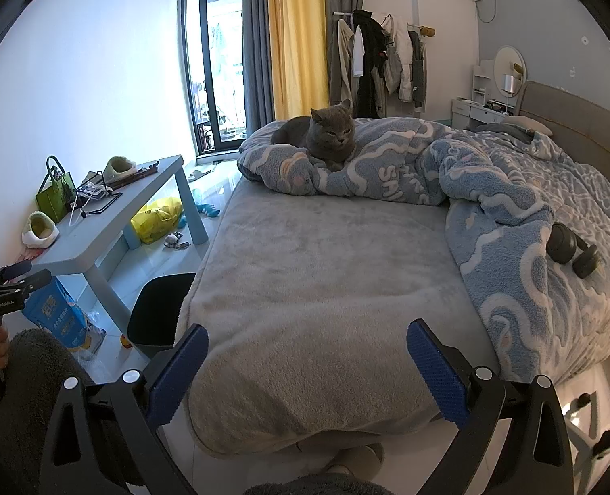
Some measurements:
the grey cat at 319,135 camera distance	53 centimeters
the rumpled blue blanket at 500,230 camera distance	27 centimeters
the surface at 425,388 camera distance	23 centimeters
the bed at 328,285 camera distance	32 centimeters
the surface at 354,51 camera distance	140 centimeters
